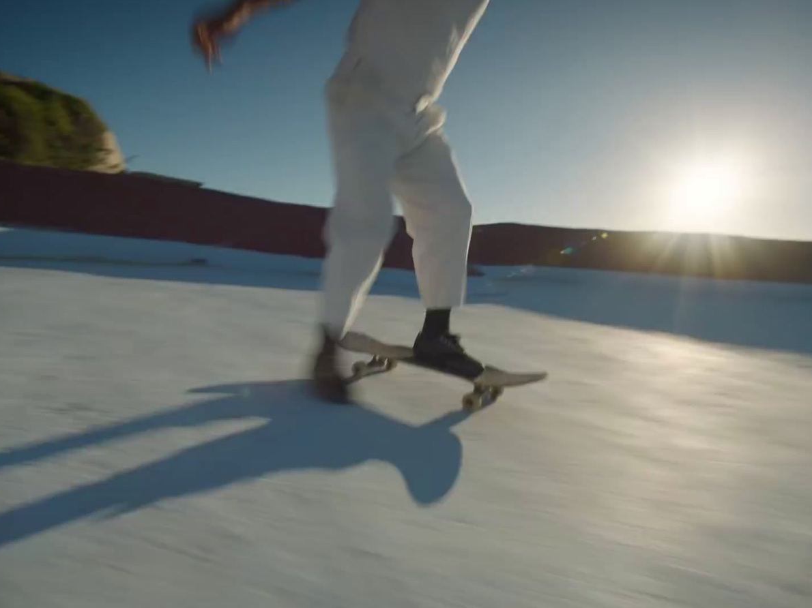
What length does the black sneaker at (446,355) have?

About 0.25m

